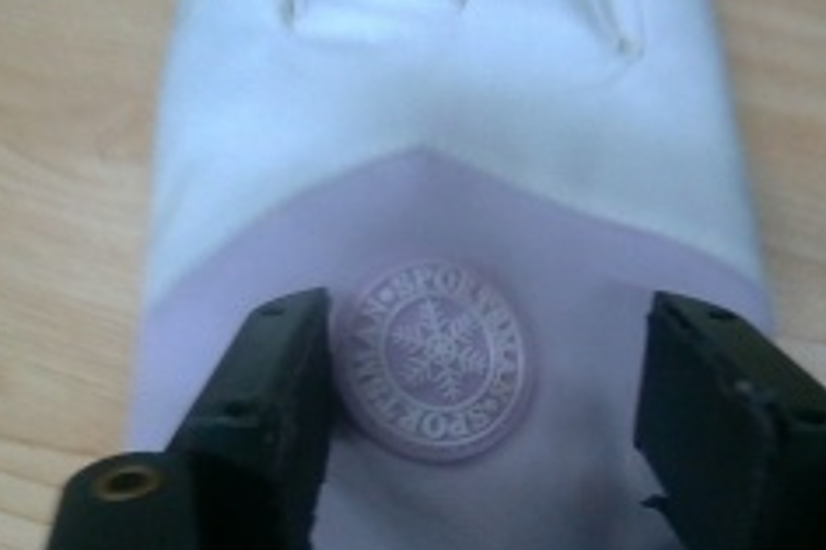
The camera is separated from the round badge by 102 mm.
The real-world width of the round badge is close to 26 mm.
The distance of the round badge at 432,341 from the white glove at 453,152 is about 30 mm.
